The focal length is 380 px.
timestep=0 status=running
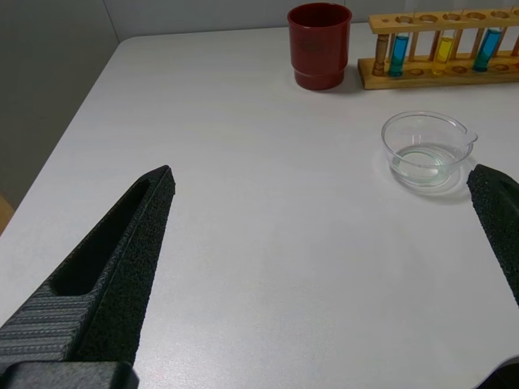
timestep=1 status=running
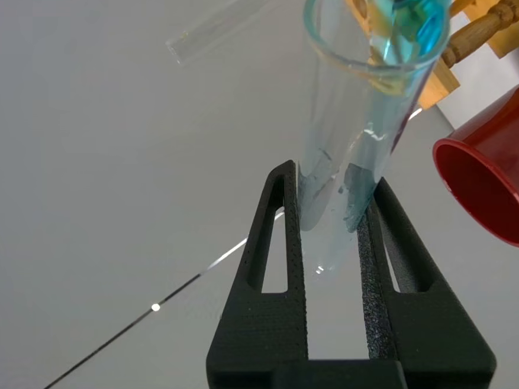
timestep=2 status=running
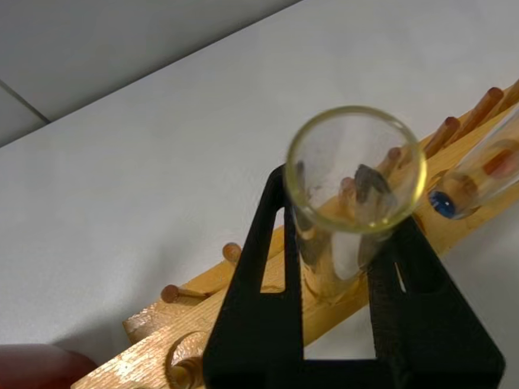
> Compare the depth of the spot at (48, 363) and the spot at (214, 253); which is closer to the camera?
spot at (48, 363)
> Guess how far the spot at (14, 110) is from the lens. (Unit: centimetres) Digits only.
26.9
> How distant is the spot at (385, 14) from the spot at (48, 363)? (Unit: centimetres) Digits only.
30.9
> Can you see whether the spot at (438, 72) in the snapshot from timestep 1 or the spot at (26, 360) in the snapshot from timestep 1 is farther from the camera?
spot at (26, 360) in the snapshot from timestep 1
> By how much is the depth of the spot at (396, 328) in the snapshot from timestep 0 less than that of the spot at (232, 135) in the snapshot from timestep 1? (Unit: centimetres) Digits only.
15.4
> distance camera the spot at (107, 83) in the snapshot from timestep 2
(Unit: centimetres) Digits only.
28.6
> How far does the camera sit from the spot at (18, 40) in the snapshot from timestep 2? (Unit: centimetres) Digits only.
23.0
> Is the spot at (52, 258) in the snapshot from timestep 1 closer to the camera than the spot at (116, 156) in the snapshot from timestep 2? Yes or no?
No
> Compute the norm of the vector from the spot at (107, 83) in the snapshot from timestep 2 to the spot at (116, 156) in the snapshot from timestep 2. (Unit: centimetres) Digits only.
5.8
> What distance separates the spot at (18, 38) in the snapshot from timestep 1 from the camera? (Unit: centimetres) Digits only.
44.9
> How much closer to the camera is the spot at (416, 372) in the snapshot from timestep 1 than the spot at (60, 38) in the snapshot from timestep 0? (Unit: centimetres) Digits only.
65.3
